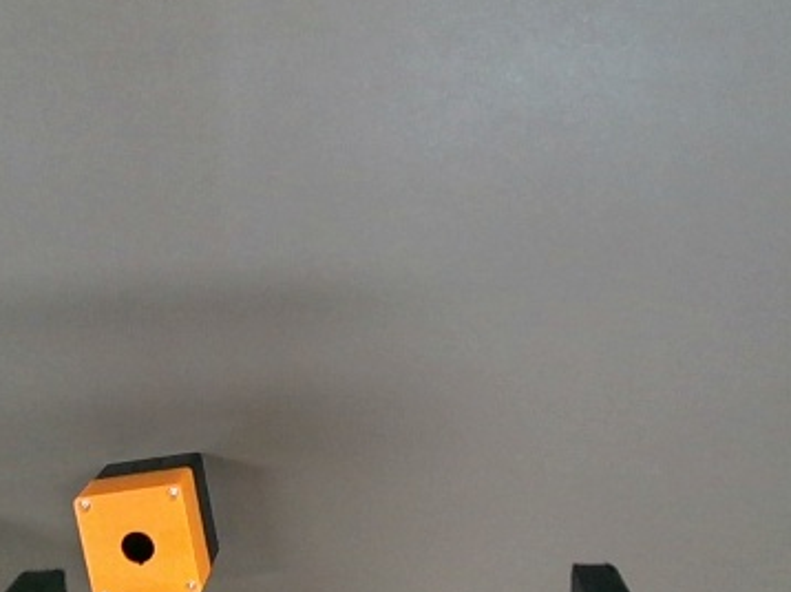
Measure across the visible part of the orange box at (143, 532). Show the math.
Actual size ≈ 8.3 cm
Opposite edges: (81, 543), (210, 521)
Size in the image = √((210 - 81)² + (543 - 521)²) = 131 px
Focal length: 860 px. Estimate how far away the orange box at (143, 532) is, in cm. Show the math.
Depth = focal length · actual size / size in the image = 860 · 8.3 / 131 = 54.5 cm
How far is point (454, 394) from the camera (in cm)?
59.9
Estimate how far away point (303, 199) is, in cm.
58.3
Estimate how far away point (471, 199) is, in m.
0.581
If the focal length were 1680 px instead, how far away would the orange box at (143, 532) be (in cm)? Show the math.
Depth = focal length · actual size / size in the image = 1680 · 8.3 / 131 = 106.4 cm
